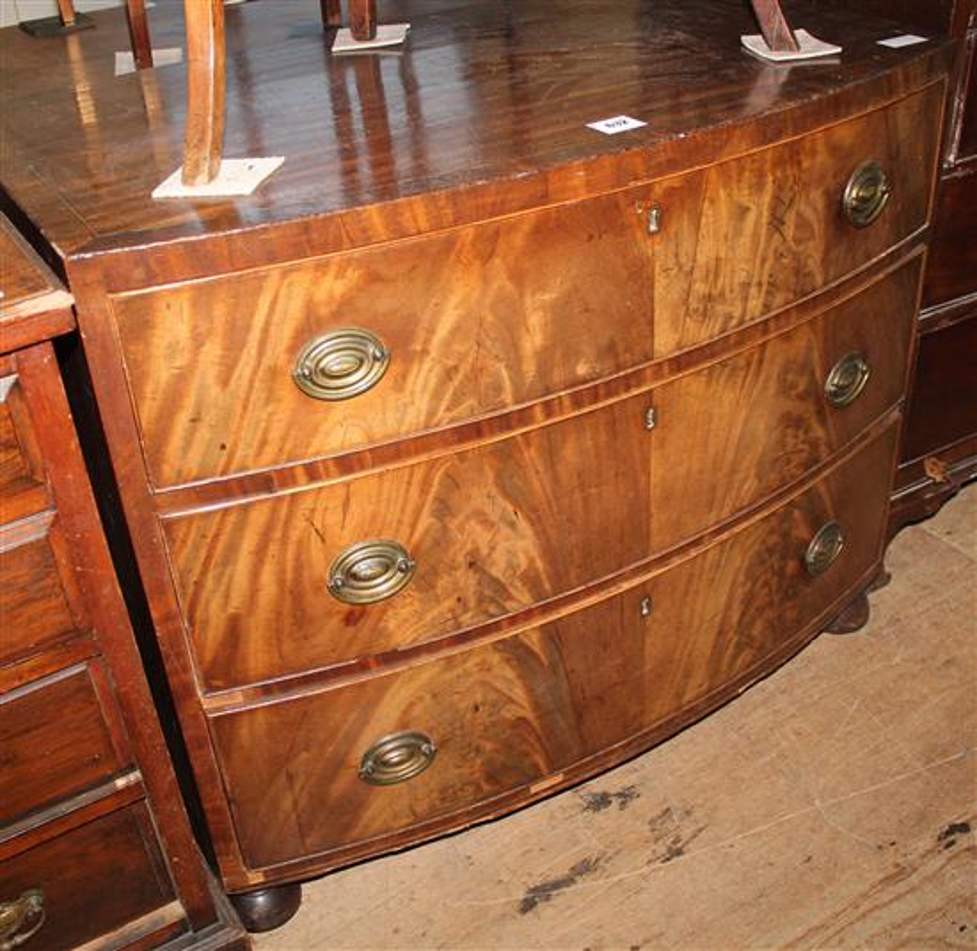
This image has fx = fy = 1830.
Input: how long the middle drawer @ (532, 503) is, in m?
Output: Approx. 0.79 m
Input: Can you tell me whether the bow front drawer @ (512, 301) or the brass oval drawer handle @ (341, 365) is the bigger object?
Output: The bow front drawer
